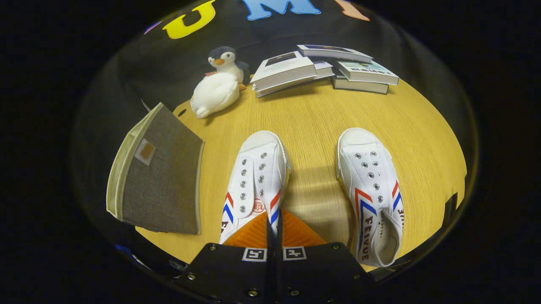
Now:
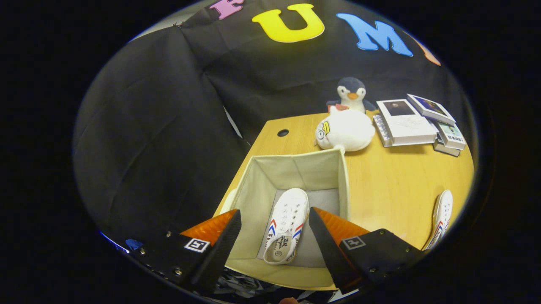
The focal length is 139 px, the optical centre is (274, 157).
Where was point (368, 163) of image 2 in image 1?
[234, 118]
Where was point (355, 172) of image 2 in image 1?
[217, 130]
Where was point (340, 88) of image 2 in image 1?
[209, 59]
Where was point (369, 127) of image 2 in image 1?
[230, 82]
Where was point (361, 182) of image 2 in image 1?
[221, 138]
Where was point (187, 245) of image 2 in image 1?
on the gripper
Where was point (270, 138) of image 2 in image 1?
hidden
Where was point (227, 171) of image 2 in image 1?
hidden
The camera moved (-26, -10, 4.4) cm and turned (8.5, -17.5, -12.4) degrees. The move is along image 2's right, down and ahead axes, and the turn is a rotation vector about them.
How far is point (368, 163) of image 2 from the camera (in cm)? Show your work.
In image 1: (234, 118)
Lens distortion: too large to triangulate
Depth ≈ 35.0 cm
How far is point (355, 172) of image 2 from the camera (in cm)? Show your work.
In image 1: (217, 130)
Lens distortion: too large to triangulate
Depth ≈ 35.5 cm
